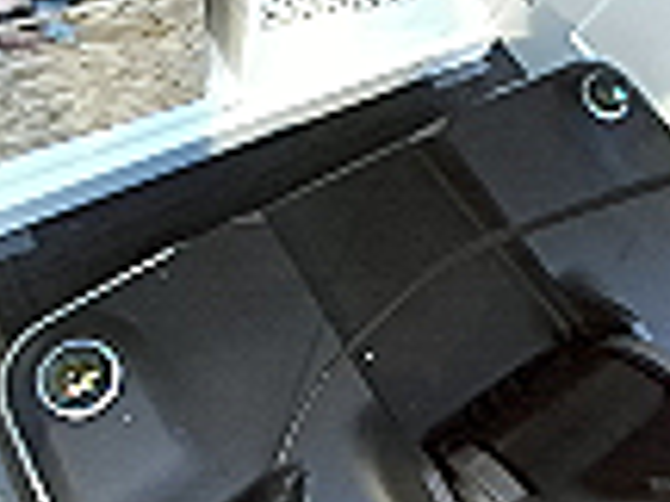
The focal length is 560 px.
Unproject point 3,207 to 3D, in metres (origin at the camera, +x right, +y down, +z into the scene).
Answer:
(-0.350, -0.046, 0.611)

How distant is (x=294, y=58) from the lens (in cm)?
72.8

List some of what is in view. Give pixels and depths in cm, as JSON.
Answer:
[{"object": "woven basket", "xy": [46, 77], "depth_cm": 51.5}]

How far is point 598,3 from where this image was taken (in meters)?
0.656

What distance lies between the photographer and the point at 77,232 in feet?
2.251

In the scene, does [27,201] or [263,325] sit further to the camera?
[27,201]

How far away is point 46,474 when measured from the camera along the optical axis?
37.7 centimetres

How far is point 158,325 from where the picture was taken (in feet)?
1.390

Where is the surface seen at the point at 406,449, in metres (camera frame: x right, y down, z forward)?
(0.051, 0.141, 0.390)

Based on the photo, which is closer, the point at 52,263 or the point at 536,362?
the point at 536,362

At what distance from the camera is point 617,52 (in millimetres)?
674

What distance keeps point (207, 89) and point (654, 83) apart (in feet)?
1.775

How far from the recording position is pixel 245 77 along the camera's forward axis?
0.672 m

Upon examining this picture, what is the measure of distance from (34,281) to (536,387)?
561 millimetres

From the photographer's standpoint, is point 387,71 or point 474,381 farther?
point 387,71

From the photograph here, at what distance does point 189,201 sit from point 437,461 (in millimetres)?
466

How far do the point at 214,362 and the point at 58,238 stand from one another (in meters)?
0.366

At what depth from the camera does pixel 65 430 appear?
38.7cm
